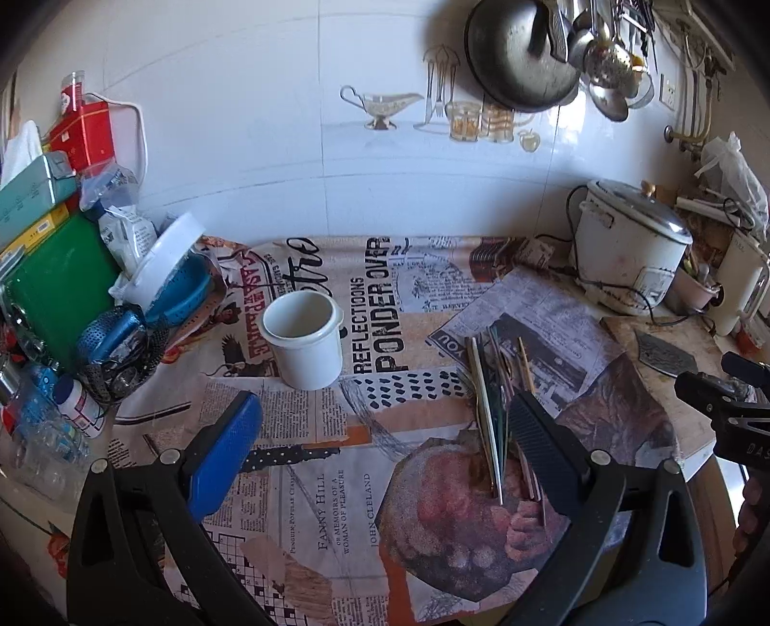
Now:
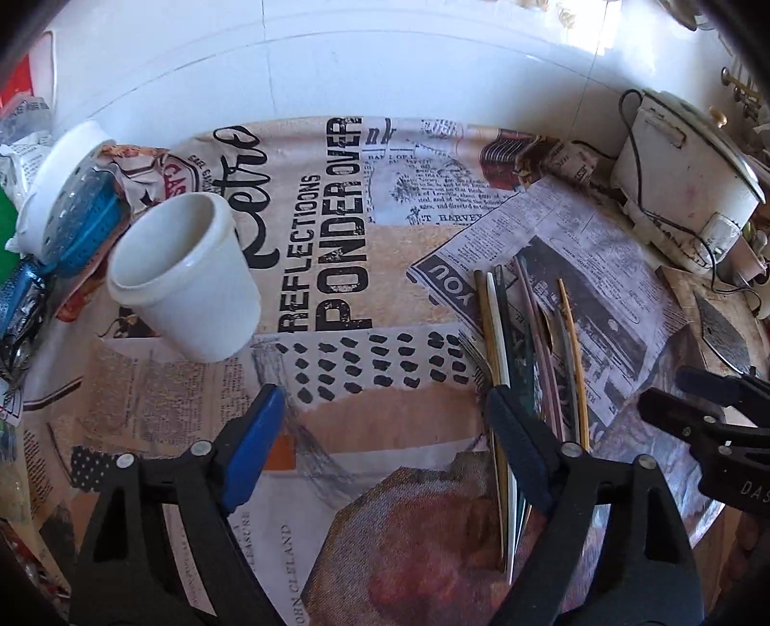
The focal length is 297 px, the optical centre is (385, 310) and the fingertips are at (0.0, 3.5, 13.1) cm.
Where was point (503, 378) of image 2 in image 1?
[482, 393]
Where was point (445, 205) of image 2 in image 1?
[446, 298]
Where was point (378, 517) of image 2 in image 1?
[420, 465]
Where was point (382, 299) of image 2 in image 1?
[412, 355]
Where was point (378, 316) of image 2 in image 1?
[411, 364]
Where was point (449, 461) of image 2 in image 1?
[456, 434]
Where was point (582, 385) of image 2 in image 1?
[533, 395]
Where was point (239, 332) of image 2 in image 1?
[334, 372]
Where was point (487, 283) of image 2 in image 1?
[472, 344]
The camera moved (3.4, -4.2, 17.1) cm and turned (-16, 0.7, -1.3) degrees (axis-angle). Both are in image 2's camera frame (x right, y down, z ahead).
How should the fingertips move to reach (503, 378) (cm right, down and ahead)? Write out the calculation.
Match in image 1: (482, 393)
Lens distortion: small
With the camera's turn undone = (482, 393) rotated by (16, -0.7, 1.3) degrees = (474, 310)
Shift in y = 310 - 378 = -68 px
Pixels from centre = 310 - 310 = 0 px
Depth = (focal length × move down - pixels from centre × move ahead) / shift = (297 × (-4.2) - 0 × 17.1) / (-68) = (-1247.4 - 0) / (-68) = -1247.4 / (-68) = 18.3 cm
Right of the camera ≈ 7.9 cm
Down from the camera ≈ 4.6 cm
From the fingertips = (right, down, depth) - fingertips = (7.9, 4.6, 18.3) - (0.0, 3.5, 13.1) = (7.9, 1.1, 5.2) cm
If I closed now, would that point be between the fingertips? no
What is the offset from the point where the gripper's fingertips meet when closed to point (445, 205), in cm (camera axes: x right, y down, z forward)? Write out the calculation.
Match in image 1: (446, 298)
Lens distortion: small
With the camera's turn undone = (446, 298) rotated by (16, -0.7, 1.3) degrees = (447, 213)
Shift in y = 213 - 205 = 8 px, too small to triangulate
Depth by eye ≈ 29.5 cm
Right of the camera ≈ 6.3 cm
Down from the camera ≈ -11.0 cm
From the fingertips = (right, down, depth) - fingertips = (6.3, -11.0, 29.5) - (0.0, 3.5, 13.1) = (6.3, -14.5, 16.4) cm
If I closed now, would that point be between the fingertips? no
